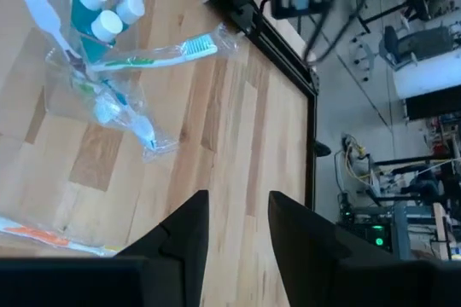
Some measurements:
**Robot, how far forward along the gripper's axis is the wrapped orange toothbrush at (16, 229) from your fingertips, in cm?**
It's 12.4 cm.

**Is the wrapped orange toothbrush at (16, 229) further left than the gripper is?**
yep

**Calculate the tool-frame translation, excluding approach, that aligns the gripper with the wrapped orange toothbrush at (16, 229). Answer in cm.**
You'd move 19.8 cm to the left and 10.4 cm down.

